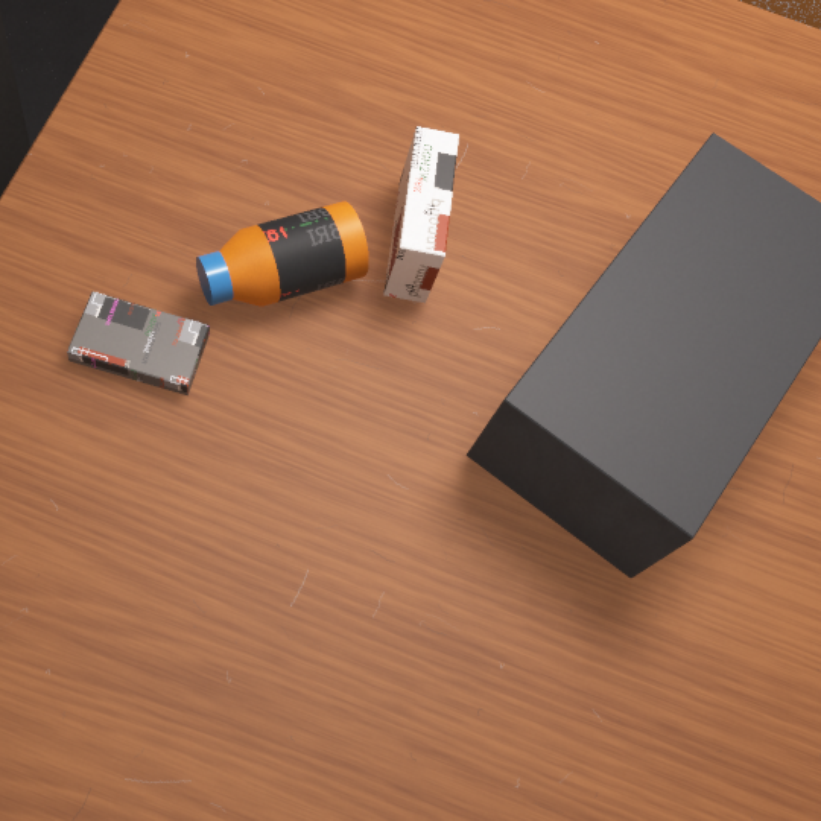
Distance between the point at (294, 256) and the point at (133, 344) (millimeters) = 107
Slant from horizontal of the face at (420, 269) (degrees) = 90
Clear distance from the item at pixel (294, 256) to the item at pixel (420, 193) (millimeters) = 14
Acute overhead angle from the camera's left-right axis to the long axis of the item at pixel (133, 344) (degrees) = 13
